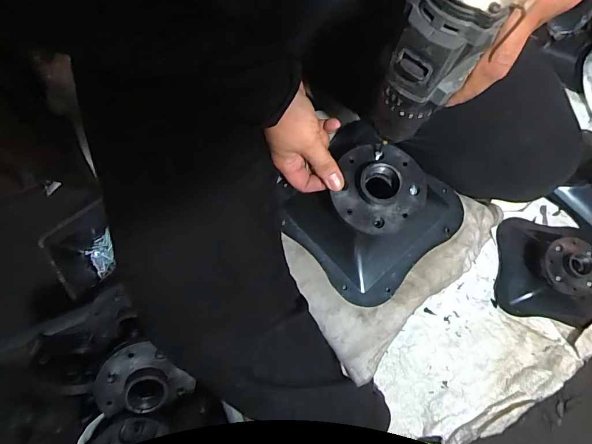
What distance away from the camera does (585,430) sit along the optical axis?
61.6cm

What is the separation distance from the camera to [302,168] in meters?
0.372

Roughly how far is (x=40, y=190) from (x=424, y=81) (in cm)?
77.1

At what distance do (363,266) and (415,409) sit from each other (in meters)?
0.366

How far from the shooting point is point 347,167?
1.218ft

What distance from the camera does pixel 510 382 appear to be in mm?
621

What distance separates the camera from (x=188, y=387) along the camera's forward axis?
1.289 feet

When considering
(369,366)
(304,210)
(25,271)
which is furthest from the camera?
(25,271)

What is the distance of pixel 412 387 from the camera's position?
2.057ft

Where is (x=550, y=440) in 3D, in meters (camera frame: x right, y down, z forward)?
(0.427, 0.368, 0.610)

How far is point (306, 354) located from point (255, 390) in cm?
5.6

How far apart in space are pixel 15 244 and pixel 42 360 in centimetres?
44.9

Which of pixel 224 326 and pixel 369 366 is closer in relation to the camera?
pixel 224 326

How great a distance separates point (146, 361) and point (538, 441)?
2.140ft

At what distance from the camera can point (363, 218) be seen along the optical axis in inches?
14.16

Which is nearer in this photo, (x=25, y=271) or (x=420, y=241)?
(x=420, y=241)

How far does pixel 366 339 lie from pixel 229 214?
0.206 m

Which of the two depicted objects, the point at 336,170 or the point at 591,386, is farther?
the point at 591,386

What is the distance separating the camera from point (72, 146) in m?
0.647

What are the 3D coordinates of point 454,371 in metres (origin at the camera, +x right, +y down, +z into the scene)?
(0.276, 0.260, 0.629)

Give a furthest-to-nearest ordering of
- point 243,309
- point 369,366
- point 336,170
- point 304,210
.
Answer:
1. point 304,210
2. point 369,366
3. point 336,170
4. point 243,309

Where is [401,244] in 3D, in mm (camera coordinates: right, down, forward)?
(120, 26, 414)

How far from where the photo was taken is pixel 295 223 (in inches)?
16.73
